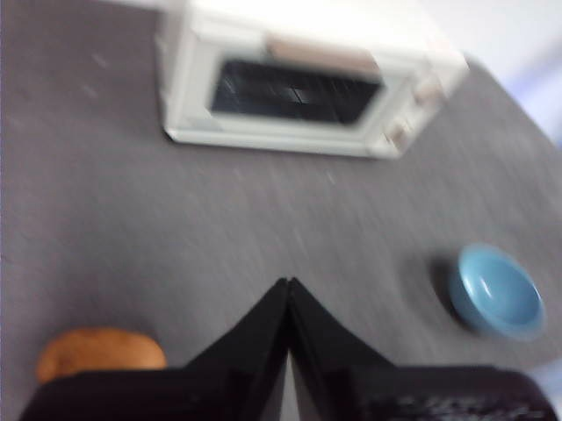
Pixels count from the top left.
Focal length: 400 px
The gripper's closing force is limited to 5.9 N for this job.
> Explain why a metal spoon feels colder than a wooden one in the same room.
Metal conducts heat away from the hand faster than wood does, so it feels colder at the same temperature.
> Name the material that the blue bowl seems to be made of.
Plastic or ceramic
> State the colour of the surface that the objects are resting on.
The surface is dark grey.
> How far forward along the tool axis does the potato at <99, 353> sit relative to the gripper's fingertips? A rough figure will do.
Roughly 147 mm.
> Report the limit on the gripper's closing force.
The gripper's closing force is limited to 5.9 N.
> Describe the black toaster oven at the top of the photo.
The toaster oven is white rather than black, with a dark window in its front.
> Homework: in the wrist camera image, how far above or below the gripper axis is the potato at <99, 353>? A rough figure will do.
Jog 142 mm down.
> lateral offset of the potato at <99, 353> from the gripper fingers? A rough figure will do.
Close to 146 mm left.
